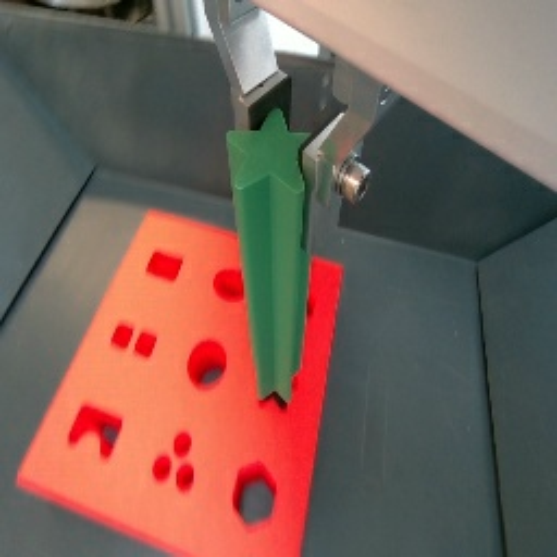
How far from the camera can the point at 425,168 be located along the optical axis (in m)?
0.379

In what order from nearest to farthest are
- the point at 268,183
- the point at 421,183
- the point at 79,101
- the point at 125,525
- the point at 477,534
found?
the point at 268,183
the point at 125,525
the point at 477,534
the point at 421,183
the point at 79,101

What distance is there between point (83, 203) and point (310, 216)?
1.454ft

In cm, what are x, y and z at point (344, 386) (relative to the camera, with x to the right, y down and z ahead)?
(7.6, 8.5, 35.6)

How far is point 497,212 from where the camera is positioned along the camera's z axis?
381mm

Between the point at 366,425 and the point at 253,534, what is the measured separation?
14.2cm

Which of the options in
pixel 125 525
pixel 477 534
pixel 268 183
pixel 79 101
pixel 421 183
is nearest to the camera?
pixel 268 183

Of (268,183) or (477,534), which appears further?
(477,534)

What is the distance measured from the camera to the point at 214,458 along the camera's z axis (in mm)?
278

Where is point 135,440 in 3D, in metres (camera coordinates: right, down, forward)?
(-0.115, 0.103, 0.284)

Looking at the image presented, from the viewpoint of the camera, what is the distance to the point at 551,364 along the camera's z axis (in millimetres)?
313

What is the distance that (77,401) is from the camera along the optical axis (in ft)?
0.977

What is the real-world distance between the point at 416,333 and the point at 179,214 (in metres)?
0.320

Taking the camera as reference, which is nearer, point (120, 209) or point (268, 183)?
point (268, 183)

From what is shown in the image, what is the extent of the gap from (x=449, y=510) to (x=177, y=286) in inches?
11.97

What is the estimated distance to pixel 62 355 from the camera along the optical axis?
368 millimetres

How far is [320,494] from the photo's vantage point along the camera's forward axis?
311 mm

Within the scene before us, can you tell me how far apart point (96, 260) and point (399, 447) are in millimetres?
385

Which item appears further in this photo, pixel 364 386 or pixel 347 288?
pixel 347 288

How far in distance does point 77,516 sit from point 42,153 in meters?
0.344

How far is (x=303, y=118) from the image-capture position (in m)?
0.395

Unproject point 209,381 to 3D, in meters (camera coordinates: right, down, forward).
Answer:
(-0.064, 0.080, 0.348)

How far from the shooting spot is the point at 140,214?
18.16 inches
